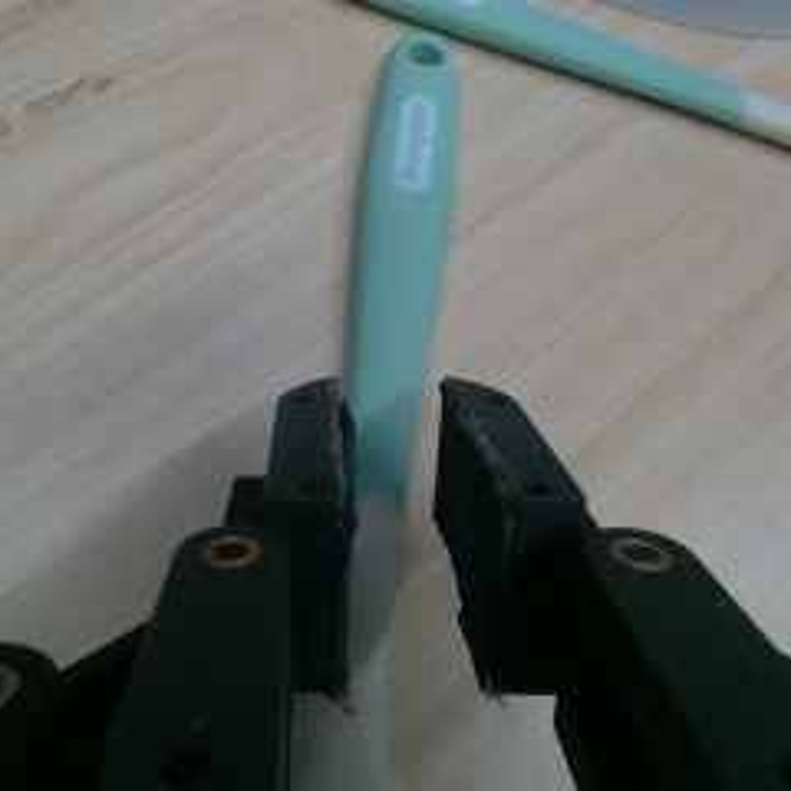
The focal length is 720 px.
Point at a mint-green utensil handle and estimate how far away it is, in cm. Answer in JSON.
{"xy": [410, 166], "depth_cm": 14.2}
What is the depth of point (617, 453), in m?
0.129
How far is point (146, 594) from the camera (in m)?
0.111
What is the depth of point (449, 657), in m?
0.112
